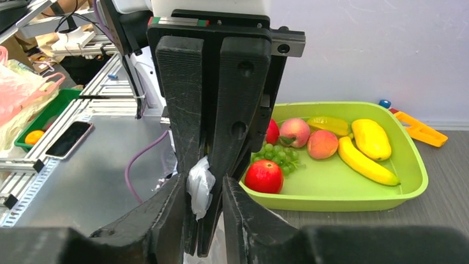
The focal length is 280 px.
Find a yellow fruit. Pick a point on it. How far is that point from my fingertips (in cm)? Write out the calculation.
Where the fingertips would meet: at (201, 180), depth ≈ 14.9 cm
Yellow fruit: at (369, 133), depth ≈ 61.5 cm
Forward = object depth - fingertip depth = 61.5 - 14.9 = 46.6 cm
Right of the fingertips ≈ 36.8 cm
Down from the fingertips ≈ -5.1 cm
Straight-line distance = sqrt(forward^2 + right^2 + down^2) = sqrt(46.6^2 + 36.8^2 + (-5.1)^2) = 59.6 cm
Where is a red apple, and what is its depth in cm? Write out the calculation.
Position in the image: (272, 141)
Opposite edges: (269, 143), (276, 122)
Size in pixels = sqrt((276 - 269)^2 + (143 - 122)^2) = 22 px
Actual size ≈ 5.5 cm
Depth = focal length * actual size / size in pixels = 280 * 5.5 / 22 = 70.0 cm
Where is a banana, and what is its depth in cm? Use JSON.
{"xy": [362, 164], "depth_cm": 58.7}
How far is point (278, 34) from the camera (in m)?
0.136
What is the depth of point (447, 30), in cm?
58.4
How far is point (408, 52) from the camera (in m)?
0.631
